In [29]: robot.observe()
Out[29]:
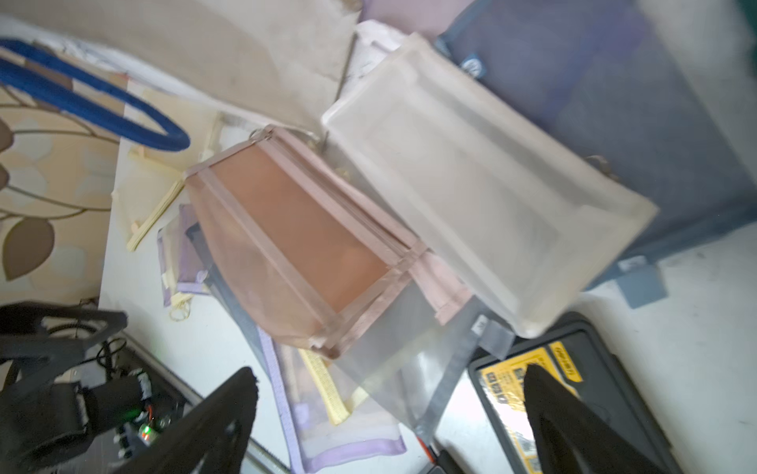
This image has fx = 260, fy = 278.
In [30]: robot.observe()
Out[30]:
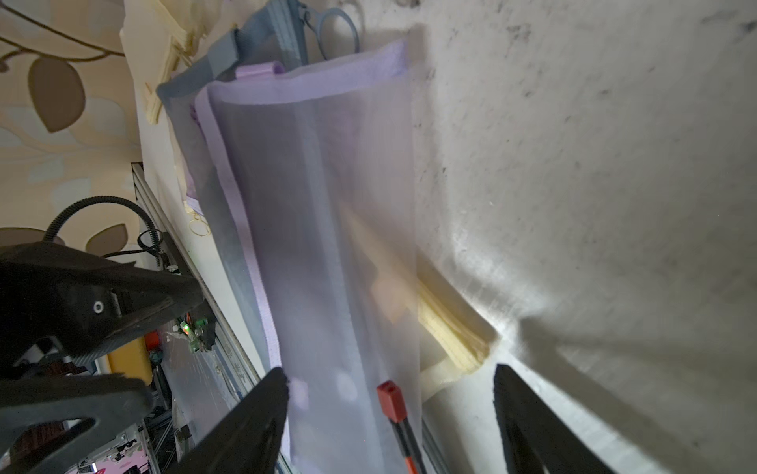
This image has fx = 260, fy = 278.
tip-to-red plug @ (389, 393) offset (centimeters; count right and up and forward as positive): 0.1, -2.7, 1.5
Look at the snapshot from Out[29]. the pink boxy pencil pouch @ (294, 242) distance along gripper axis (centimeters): 13.1
